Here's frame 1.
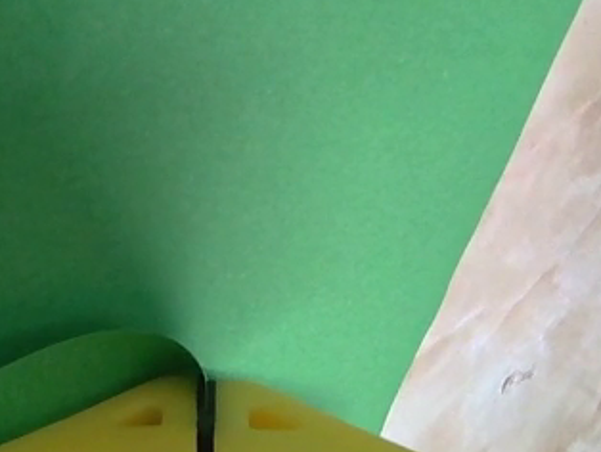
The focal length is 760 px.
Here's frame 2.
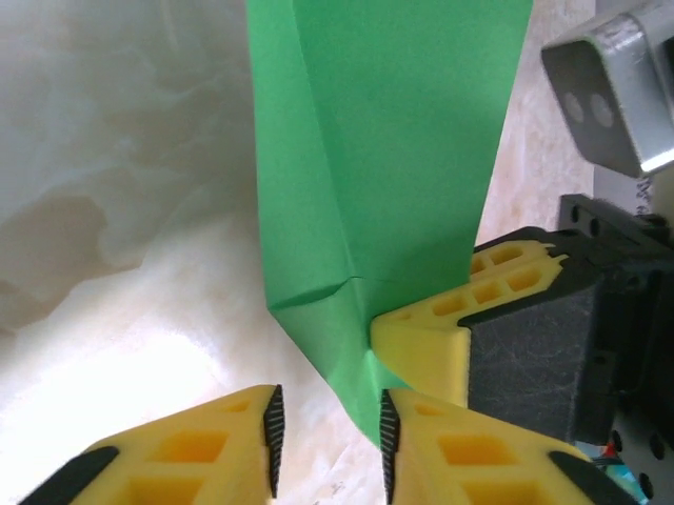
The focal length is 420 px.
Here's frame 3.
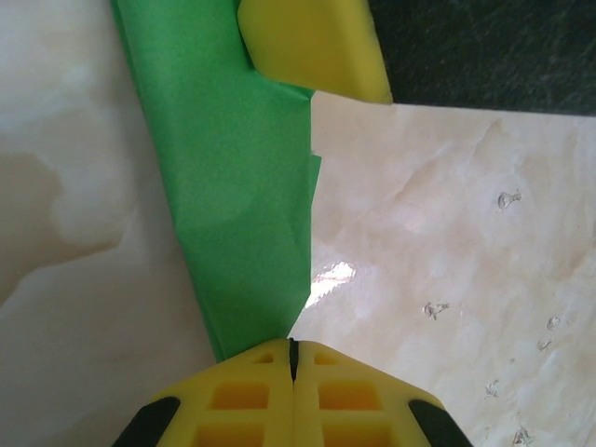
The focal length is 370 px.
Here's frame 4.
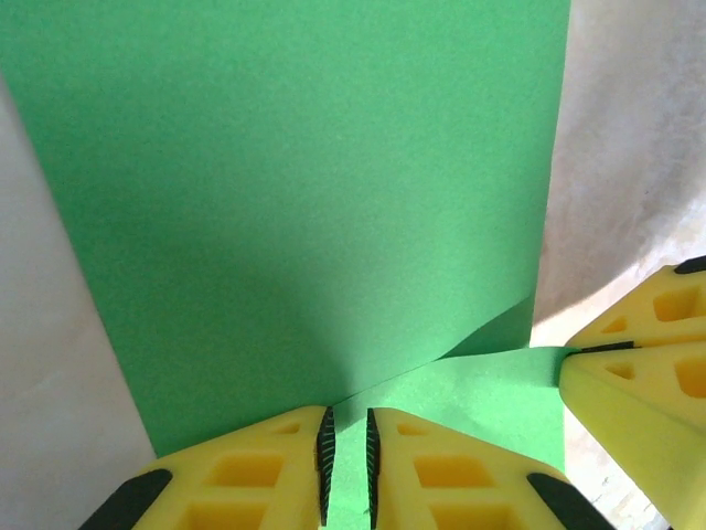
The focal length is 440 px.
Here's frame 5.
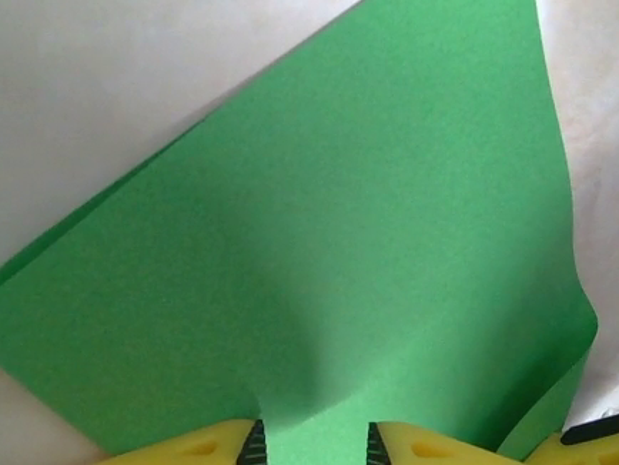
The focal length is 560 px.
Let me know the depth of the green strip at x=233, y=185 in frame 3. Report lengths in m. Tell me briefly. Its depth is about 0.084 m.
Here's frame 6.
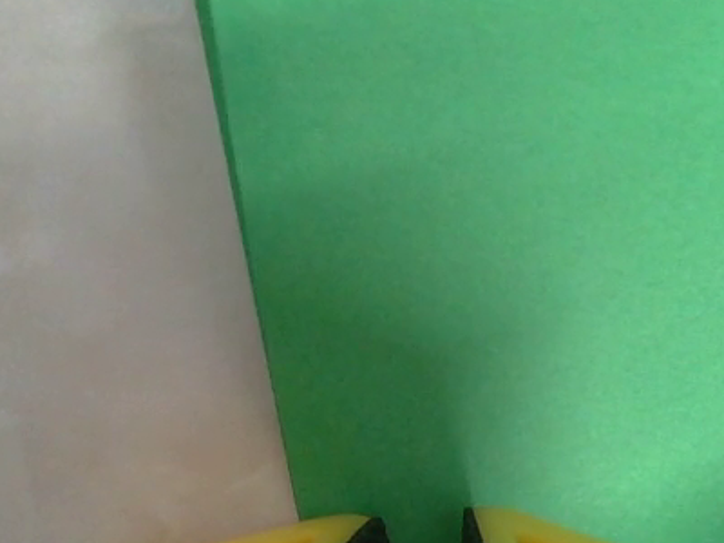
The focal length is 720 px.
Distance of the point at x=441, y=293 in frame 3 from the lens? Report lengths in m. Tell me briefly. It's about 0.131 m away.
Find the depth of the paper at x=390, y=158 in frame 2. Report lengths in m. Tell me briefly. Maybe 0.115 m.
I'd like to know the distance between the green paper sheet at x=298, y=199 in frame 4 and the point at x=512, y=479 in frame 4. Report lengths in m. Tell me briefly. I get 0.054 m.
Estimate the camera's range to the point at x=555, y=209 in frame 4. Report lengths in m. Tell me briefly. Depth: 0.116 m.
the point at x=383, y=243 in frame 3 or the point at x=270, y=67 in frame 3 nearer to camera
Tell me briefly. That would be the point at x=270, y=67 in frame 3.
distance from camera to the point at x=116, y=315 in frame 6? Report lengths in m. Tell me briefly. The point at x=116, y=315 in frame 6 sits about 0.076 m away.
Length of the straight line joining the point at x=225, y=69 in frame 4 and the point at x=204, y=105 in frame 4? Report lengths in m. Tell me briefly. roughly 0.006 m
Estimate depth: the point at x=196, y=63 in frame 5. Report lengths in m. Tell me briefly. 0.067 m or so.
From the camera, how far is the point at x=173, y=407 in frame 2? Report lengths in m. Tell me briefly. Approximately 0.136 m.
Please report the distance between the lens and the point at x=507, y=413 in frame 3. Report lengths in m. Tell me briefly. Estimated at 0.159 m.
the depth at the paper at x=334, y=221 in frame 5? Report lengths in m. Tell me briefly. Depth: 0.087 m.
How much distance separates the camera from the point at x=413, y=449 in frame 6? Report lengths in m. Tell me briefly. Close to 0.086 m.
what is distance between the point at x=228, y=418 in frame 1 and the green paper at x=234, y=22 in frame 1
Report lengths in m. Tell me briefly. I get 0.042 m.
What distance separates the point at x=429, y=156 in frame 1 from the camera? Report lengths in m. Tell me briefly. Roughly 0.119 m from the viewpoint.
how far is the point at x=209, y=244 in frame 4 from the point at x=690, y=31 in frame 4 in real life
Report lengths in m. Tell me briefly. It comes to 0.147 m.
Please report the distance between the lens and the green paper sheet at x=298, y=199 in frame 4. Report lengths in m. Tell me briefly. Estimated at 0.074 m.
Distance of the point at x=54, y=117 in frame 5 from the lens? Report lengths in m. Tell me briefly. Somewhere near 0.060 m.
